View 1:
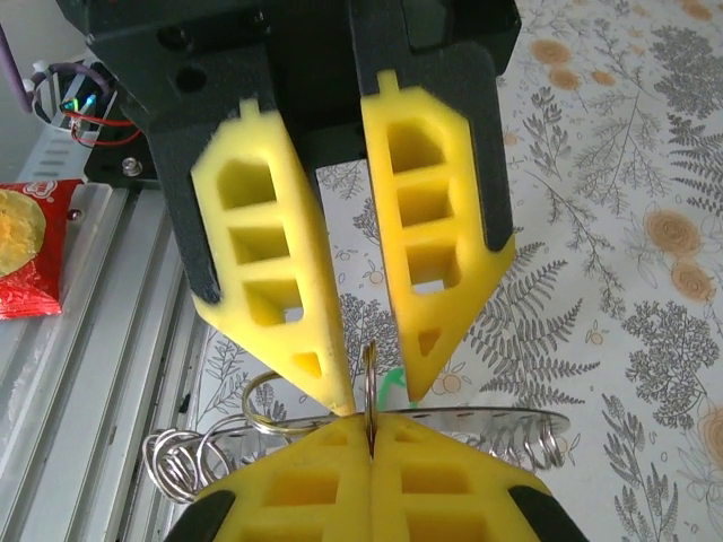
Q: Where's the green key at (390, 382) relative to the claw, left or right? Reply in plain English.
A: Right.
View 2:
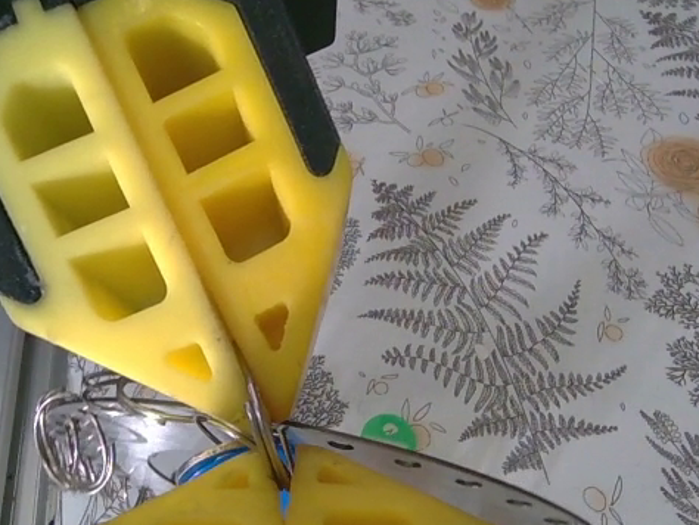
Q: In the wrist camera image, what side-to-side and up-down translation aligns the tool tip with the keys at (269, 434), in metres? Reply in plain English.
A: It needs 0.002 m left and 0.015 m up.
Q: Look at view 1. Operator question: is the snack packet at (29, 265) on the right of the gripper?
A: no
